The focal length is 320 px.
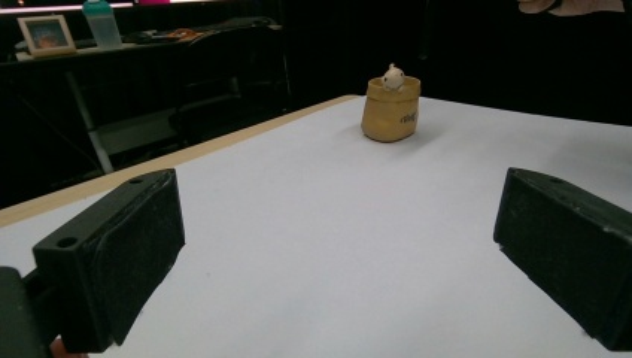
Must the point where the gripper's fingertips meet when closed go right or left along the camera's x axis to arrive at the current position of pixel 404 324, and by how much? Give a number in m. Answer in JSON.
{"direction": "right", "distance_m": 0.048}

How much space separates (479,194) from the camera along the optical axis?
339mm

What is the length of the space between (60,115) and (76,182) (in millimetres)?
372

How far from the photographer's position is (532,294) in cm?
22.6

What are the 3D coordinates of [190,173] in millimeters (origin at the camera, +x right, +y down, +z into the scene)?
(-165, -7, 423)

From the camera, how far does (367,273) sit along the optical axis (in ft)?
0.828

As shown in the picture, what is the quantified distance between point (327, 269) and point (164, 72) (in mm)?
2125

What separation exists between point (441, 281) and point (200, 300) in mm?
180

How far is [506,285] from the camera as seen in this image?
0.767ft

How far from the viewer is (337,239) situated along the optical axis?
0.290 meters

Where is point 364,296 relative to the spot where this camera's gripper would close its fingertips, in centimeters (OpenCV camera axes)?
(2.5, 8.3, 12.2)

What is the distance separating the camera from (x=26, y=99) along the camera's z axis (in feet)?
4.467

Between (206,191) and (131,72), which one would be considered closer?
(206,191)

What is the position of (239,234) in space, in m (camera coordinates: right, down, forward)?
(-0.072, 0.052, 0.304)

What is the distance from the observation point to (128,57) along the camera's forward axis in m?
1.091

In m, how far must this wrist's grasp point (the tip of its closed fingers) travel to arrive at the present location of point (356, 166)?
0.305

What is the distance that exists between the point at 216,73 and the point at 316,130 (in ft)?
2.893

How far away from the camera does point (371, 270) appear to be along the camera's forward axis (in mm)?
255

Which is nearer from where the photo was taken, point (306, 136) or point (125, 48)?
point (306, 136)

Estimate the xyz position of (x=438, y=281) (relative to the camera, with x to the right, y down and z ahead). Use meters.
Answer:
(0.092, 0.076, 0.241)

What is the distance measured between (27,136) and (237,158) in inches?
60.21

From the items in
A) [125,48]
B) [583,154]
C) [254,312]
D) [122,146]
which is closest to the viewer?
[254,312]

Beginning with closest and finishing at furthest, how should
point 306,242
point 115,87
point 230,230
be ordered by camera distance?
point 306,242 < point 230,230 < point 115,87

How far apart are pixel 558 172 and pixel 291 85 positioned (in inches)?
57.45

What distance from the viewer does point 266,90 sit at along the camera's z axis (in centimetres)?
165.2

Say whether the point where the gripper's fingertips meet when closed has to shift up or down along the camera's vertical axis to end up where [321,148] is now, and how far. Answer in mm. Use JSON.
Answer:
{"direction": "up", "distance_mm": 46}

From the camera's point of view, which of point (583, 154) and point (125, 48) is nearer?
point (583, 154)
